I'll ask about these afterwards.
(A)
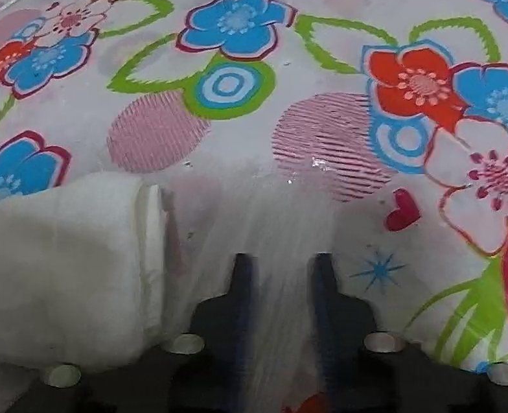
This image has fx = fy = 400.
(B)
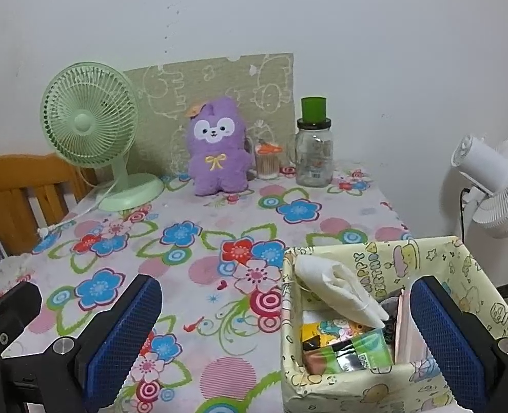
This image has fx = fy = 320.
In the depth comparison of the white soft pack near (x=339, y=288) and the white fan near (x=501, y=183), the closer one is the white soft pack.
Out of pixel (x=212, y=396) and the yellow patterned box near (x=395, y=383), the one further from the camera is pixel (x=212, y=396).
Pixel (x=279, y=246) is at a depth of fifty centimetres.
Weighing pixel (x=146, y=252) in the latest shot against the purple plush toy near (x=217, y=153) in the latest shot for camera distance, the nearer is pixel (x=146, y=252) in the latest shot.
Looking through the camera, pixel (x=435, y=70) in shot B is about sixty-eight centimetres away.
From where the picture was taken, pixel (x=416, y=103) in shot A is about eighteen centimetres away.
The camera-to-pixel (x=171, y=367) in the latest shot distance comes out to thirty-one centimetres.
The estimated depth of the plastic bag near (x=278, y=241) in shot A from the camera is fifteen centimetres.
